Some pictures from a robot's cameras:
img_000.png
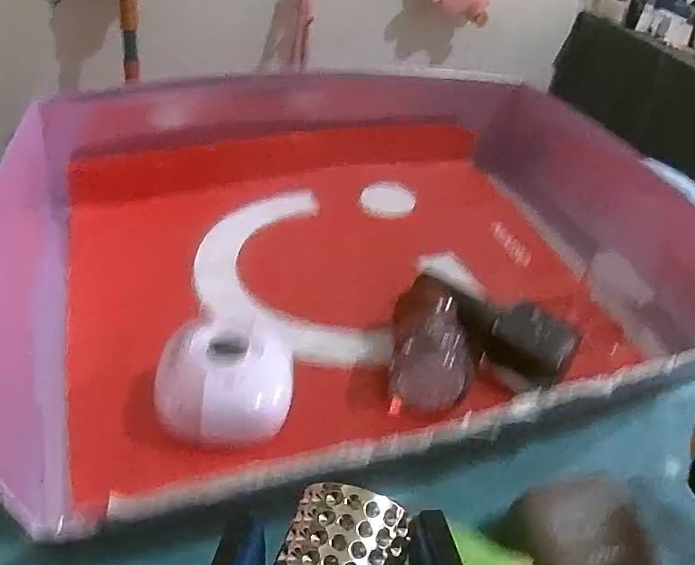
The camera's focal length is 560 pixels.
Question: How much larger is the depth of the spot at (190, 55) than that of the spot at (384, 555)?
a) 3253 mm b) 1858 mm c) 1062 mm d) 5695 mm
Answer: c)

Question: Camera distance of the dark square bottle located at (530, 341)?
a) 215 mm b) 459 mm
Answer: a)

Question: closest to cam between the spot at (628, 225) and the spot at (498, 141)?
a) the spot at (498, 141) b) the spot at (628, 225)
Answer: b)

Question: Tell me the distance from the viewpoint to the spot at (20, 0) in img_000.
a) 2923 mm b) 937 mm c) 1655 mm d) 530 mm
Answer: b)

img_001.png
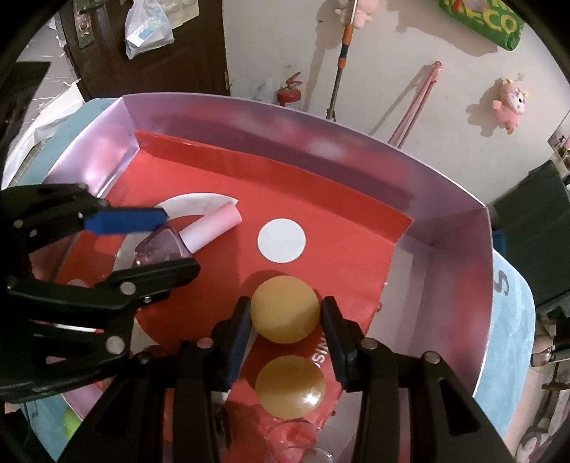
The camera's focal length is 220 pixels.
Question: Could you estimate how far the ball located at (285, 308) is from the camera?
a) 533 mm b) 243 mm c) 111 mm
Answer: c)

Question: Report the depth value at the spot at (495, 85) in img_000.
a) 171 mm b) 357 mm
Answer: b)

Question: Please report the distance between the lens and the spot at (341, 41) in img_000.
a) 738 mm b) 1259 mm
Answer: b)

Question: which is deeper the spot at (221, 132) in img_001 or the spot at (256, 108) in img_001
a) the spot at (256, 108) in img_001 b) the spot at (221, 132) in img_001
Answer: b)

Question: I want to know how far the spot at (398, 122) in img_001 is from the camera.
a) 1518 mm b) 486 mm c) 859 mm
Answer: c)

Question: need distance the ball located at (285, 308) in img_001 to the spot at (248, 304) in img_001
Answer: 20 mm.

